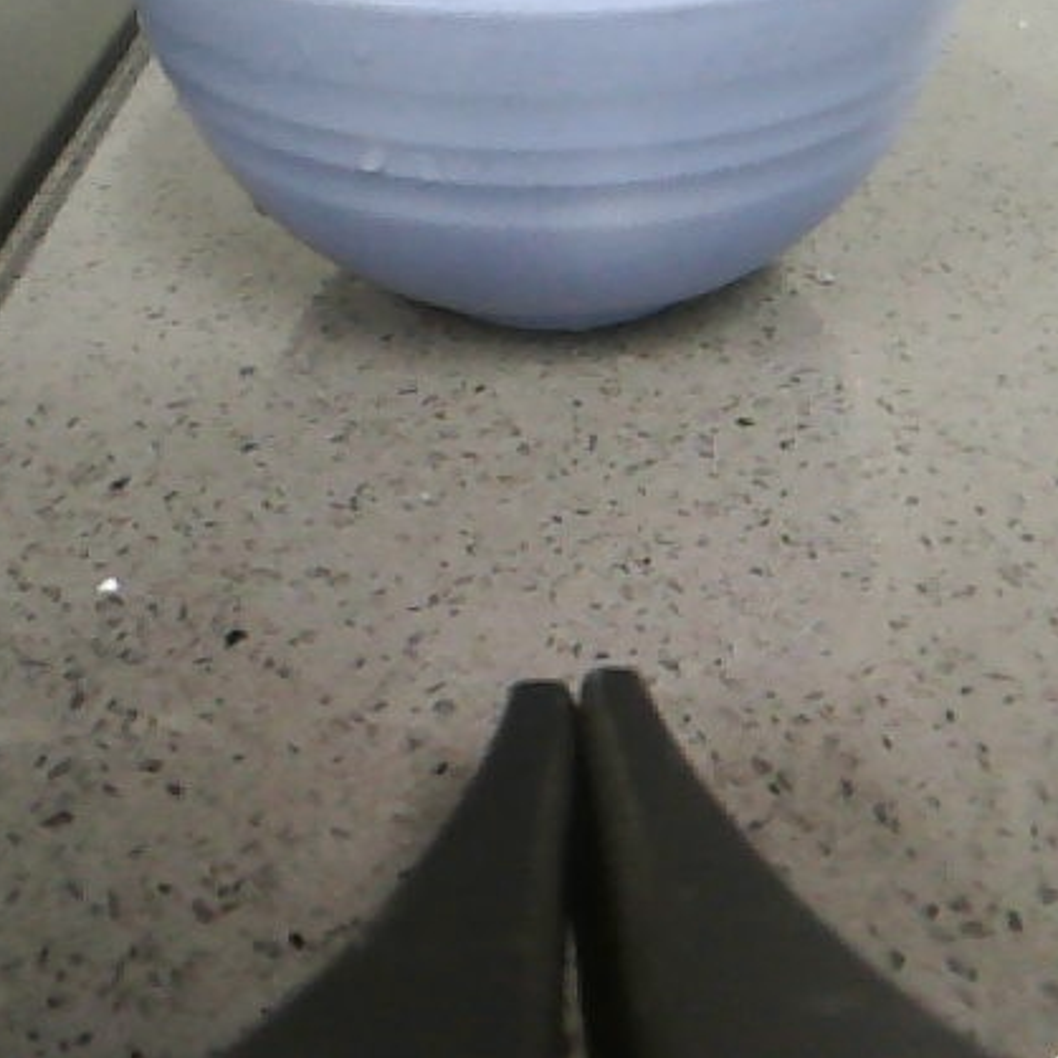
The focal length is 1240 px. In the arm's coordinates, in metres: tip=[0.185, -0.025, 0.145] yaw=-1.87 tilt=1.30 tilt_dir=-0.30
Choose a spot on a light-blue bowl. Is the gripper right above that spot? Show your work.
Light-blue bowl: pixel (550, 77)
Where the gripper would land: (603, 948)
Error right in the image ≈ -0.002 m
Error up in the image ≈ 0.087 m
Image right, in the arm's axes = (cos(yaw), sin(yaw)) = (cos(-1.87), sin(-1.87)) = (-0.295, -0.956)
Image up, in the arm's axes = (-sin(yaw), cos(yaw)) = (0.956, -0.295)
Move = error right × image right + error up × image up = -0.002 × (-0.295, -0.956) + 0.087 × (0.956, -0.295) = (0.084, -0.024) m
Target = tip + move = (0.185, -0.025) + (0.084, -0.024) = (0.269, -0.049) m
Length of the move = √(0.084² + (-0.024)²) = 0.087 m
Lined up (within 0.02 m)? 0.087 ≥ 0.02, so no
